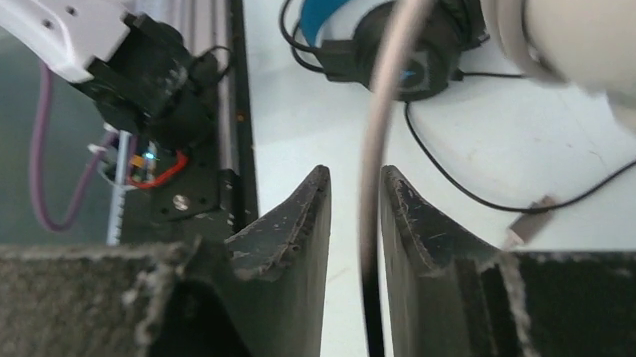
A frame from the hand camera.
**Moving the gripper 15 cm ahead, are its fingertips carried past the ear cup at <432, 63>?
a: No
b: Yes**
a

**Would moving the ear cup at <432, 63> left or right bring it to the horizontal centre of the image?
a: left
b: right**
a

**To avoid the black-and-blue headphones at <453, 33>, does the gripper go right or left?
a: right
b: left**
b

